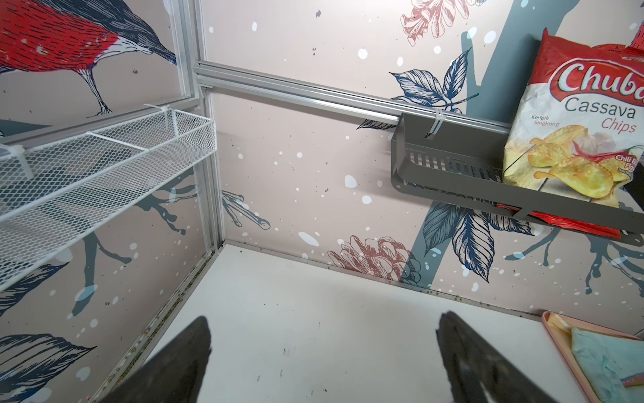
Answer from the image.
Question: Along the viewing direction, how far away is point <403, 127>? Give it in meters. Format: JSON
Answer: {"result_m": 0.377}

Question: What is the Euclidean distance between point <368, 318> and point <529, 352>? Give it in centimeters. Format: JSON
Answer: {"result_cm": 37.9}

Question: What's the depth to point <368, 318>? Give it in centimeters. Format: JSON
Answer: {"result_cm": 52.9}

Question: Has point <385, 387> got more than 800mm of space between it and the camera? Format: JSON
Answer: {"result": false}

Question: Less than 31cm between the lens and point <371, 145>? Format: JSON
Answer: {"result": false}

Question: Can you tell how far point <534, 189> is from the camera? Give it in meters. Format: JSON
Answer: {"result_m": 0.335}

